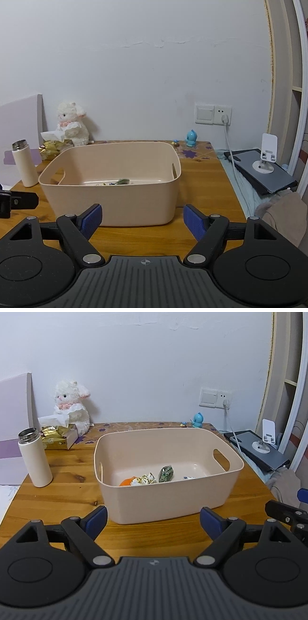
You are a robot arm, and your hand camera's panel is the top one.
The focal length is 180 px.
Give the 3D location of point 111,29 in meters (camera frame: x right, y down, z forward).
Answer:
(-0.184, -0.568, 0.644)

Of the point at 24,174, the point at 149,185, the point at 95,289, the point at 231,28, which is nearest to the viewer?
the point at 95,289

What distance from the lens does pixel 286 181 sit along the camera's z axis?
0.55m

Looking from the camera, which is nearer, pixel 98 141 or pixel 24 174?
pixel 24 174

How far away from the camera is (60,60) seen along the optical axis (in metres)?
0.71

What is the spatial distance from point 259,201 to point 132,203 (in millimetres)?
482

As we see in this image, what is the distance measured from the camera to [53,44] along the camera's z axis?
668 millimetres

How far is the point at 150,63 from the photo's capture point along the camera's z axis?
70.5 cm

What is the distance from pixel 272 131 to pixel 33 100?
1.25 m

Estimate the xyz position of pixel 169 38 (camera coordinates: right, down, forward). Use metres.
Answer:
(0.073, -0.504, 0.651)

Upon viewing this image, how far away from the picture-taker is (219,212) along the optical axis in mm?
381

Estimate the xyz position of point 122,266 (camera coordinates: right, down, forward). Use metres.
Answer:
(-0.011, 0.038, 0.050)

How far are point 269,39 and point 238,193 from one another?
0.74 metres

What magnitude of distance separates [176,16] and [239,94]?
0.45 metres

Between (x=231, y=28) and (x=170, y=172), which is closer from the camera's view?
(x=170, y=172)

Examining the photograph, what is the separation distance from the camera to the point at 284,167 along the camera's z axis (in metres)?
0.71

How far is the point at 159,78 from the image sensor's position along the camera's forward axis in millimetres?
729

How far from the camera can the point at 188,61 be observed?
0.69m

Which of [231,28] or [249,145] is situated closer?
[231,28]

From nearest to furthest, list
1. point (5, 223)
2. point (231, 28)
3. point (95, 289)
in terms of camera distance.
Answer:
point (95, 289) → point (5, 223) → point (231, 28)

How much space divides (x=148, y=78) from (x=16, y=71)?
2.623ft

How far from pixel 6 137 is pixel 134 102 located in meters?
0.83

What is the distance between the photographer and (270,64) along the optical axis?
2.090 ft
